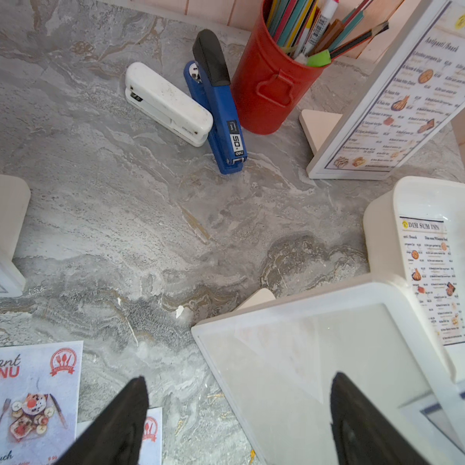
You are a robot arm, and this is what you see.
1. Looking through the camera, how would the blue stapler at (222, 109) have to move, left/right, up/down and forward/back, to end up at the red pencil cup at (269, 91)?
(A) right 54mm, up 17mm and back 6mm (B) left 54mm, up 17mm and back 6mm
A
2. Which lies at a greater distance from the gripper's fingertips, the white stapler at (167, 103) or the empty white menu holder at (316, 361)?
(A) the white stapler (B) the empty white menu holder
A
